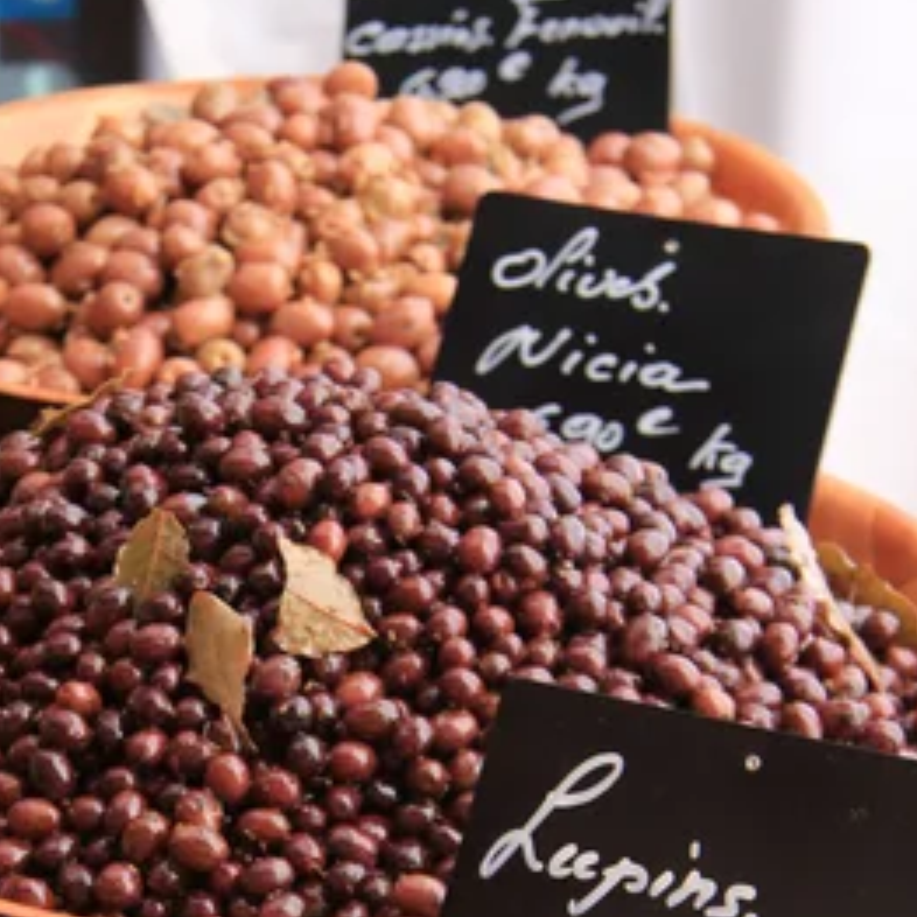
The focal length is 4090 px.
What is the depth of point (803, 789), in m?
0.945
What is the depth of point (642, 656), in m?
1.060
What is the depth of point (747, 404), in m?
1.205
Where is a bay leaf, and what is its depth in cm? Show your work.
Location: (824, 593)
Edges: (782, 509), (876, 687)
Apparent size = sqrt((876 - 782)**2 + (687 - 509)**2) = 201 px
True size ~ 5.7 cm
Depth = focal length * true size / apparent size = 4090 * 5.7 / 201 = 116.0 cm
